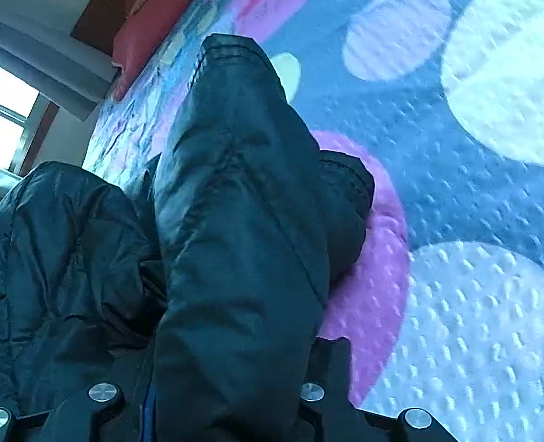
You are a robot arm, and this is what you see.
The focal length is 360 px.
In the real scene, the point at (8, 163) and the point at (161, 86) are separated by 2148 mm, point to point.
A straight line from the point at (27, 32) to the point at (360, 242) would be 1840 mm long.
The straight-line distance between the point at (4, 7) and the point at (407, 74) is 1931 mm.
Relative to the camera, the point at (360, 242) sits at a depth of 118 mm.
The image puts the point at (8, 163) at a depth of 1936 mm.
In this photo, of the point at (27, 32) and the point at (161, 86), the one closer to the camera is the point at (161, 86).
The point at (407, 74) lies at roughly 128 mm from the camera.
